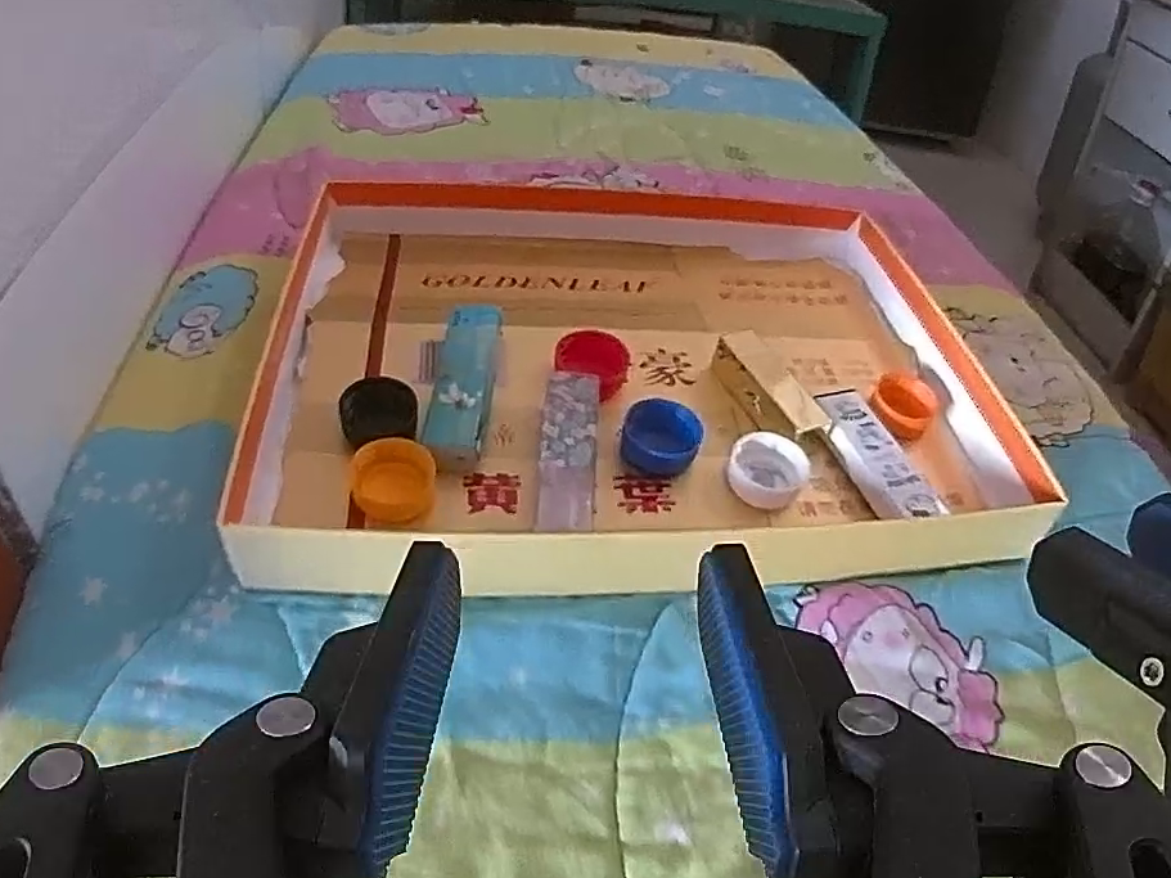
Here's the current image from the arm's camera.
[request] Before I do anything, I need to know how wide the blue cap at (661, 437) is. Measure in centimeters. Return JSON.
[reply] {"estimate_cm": 3.1}
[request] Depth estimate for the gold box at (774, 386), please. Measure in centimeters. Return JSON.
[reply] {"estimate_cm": 31.6}
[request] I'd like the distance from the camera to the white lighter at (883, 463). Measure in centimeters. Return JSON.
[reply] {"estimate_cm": 29.7}
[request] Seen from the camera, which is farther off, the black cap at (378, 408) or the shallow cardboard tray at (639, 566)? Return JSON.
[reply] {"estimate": "black cap"}
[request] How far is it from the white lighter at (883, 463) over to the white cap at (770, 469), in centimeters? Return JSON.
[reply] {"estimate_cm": 4.6}
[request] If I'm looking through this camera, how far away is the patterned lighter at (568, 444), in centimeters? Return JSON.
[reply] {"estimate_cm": 27.4}
